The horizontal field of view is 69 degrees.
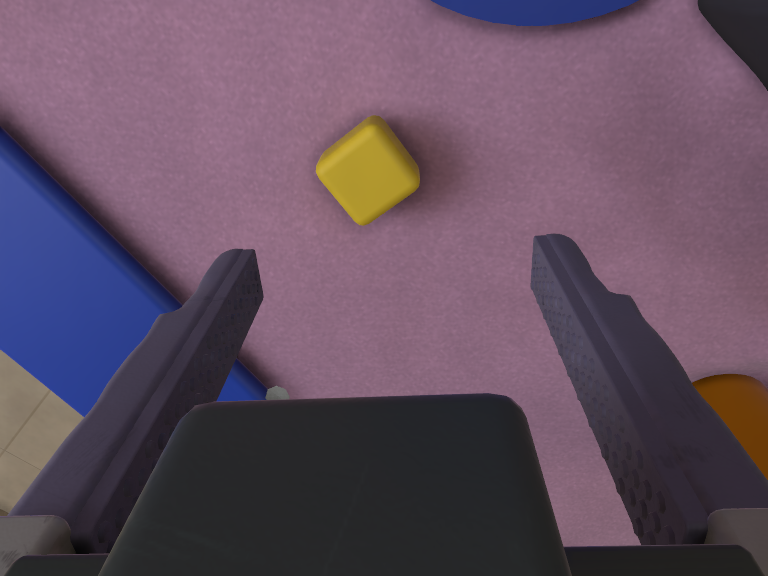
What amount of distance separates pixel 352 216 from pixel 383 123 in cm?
4.1

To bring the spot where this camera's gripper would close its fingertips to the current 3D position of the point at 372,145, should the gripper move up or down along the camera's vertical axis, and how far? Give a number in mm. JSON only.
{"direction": "up", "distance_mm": 51}

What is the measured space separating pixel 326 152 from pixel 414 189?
4.1 cm

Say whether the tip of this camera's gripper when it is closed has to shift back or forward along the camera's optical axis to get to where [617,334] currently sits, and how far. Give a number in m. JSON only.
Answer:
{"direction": "back", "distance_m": 0.056}

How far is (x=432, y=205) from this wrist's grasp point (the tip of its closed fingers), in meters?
0.10

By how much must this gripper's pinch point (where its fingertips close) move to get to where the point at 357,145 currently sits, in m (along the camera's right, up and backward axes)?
(-0.014, 0.051, -0.056)

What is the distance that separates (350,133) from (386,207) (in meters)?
0.03

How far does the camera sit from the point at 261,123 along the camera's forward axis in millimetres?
247

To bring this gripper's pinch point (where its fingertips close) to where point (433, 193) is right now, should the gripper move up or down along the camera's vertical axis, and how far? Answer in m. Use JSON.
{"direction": "up", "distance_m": 0.037}

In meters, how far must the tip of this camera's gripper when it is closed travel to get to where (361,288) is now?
0.12

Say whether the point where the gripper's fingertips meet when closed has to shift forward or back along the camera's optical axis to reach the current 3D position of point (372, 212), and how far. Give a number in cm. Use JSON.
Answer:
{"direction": "forward", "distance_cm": 6.9}

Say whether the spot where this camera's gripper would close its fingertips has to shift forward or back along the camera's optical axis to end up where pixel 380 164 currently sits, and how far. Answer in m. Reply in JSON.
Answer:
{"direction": "forward", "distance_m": 0.059}

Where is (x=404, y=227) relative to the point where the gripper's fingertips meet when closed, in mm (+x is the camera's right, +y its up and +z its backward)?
(7, 23, -100)

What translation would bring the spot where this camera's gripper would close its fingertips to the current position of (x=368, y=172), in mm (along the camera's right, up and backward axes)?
(-9, 41, -61)

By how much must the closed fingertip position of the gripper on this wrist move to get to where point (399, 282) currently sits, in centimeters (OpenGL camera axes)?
(0.5, -0.3, -11.4)

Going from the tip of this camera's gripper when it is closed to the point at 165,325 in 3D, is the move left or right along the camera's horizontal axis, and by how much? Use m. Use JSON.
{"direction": "left", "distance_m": 0.053}

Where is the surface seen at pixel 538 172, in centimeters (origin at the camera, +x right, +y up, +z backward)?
(7.0, 5.2, -25.4)

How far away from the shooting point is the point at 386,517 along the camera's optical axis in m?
0.04

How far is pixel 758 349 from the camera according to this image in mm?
287

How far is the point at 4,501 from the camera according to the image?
142.0 cm
